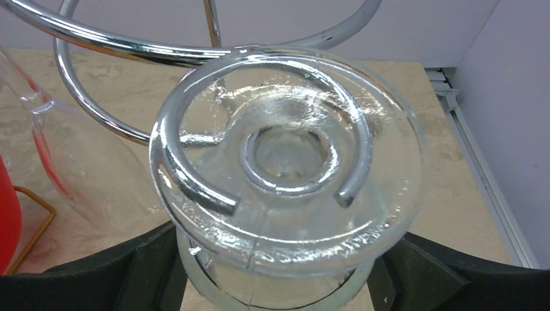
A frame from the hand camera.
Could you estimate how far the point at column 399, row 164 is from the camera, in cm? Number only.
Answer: 7
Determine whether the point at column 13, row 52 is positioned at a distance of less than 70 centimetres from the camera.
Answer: Yes.
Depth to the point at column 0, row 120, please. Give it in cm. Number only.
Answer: 38
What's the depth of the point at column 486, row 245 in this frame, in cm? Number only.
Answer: 29
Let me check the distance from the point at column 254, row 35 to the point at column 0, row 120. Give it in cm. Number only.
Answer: 38
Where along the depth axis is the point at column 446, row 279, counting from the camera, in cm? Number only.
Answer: 7
